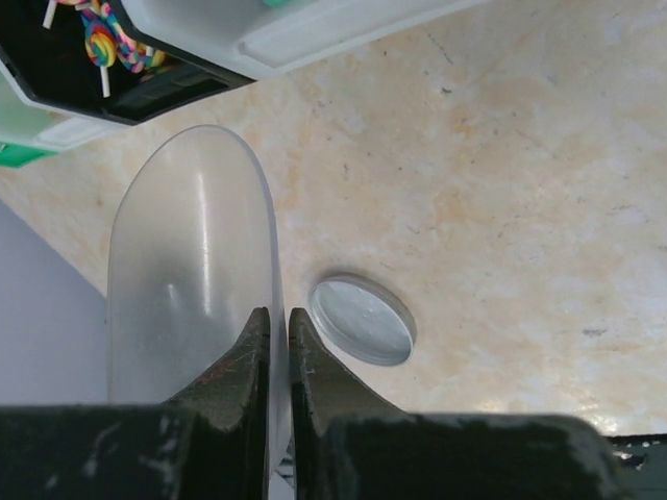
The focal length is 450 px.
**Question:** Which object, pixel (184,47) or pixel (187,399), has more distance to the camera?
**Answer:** My answer is pixel (184,47).

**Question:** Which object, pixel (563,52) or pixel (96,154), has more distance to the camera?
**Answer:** My answer is pixel (96,154).

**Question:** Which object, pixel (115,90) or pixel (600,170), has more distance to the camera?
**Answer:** My answer is pixel (115,90).

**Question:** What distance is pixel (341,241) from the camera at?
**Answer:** Close to 30.1 cm.

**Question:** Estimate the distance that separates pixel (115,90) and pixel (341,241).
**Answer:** Approximately 16.6 cm.

